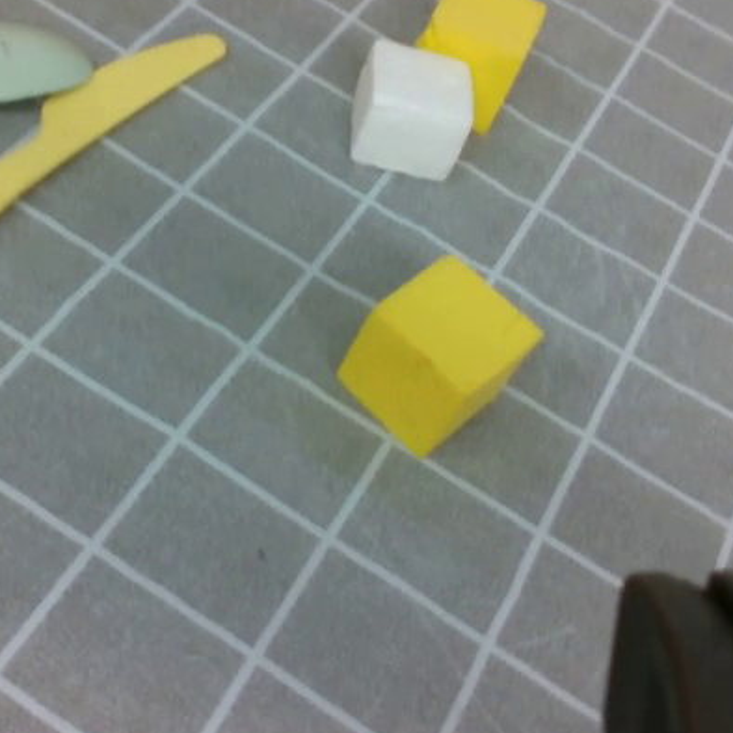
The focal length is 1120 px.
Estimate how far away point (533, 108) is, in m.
0.423
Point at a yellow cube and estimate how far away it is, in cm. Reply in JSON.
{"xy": [441, 346], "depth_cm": 30.0}
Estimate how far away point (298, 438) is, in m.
0.315
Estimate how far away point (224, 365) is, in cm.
32.3
